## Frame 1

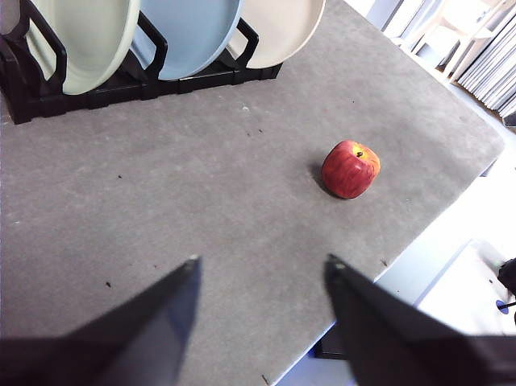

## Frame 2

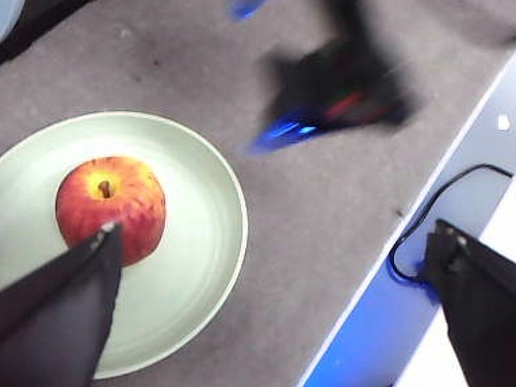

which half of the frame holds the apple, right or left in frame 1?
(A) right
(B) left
A
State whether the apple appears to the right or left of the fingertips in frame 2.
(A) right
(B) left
B
